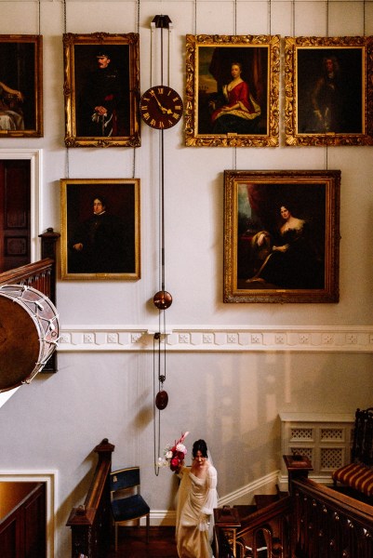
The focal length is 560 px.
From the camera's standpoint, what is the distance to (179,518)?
620cm

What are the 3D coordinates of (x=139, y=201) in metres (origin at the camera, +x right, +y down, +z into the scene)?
(-0.61, -1.02, 7.32)

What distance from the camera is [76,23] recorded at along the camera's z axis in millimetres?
7219

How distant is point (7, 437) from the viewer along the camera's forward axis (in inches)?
292

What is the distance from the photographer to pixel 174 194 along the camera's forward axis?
736cm

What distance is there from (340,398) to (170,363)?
2322mm

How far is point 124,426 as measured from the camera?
7.46 metres

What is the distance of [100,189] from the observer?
731 cm

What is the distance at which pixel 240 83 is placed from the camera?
7.23 metres

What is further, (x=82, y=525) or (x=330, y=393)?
(x=330, y=393)

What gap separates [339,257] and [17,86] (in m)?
4.74

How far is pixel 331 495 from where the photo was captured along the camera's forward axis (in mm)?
4520

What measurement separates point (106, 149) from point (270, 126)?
2156mm

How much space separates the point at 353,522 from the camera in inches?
165

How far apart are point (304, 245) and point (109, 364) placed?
3.03 metres

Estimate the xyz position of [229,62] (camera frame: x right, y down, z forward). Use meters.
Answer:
(0.55, -2.78, 7.19)

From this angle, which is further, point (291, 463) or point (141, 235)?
point (141, 235)

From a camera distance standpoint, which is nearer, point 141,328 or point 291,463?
point 291,463

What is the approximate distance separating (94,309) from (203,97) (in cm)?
312

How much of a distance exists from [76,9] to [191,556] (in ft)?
22.3

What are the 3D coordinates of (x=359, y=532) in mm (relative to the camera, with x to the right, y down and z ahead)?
(1283, 1879, 4141)
